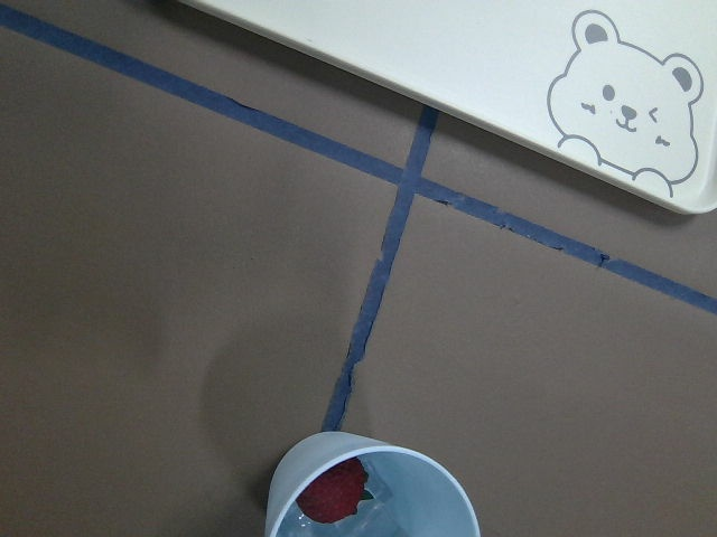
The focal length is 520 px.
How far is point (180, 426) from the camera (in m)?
0.240
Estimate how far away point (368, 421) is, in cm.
26.2
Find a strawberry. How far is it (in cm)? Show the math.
Pixel: (332, 497)
Opposite edges: (303, 512), (366, 478)
Span in the image = sqrt((366 - 303)^2 + (512 - 478)^2) = 72 px
True span: about 3.3 cm
Distance from the camera = focal length * true span / span in the image = 520 * 3.3 / 72 = 23.8 cm
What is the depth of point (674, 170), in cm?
32.5
